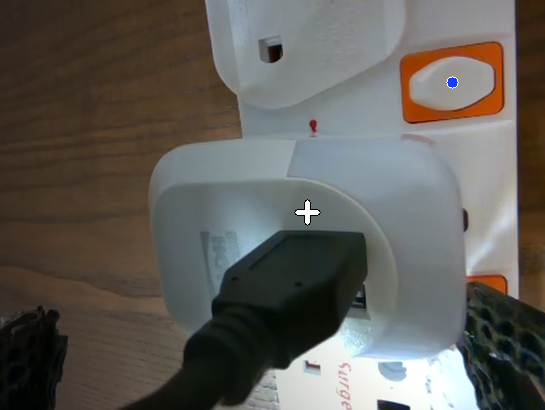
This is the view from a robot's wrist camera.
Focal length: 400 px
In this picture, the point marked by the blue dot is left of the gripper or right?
Pretty sure it's right.
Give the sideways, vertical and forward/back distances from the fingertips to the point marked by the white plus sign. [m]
Approximately 0.012 metres right, 0.037 metres up and 0.009 metres back.
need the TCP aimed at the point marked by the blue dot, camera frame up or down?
Nudge it up.
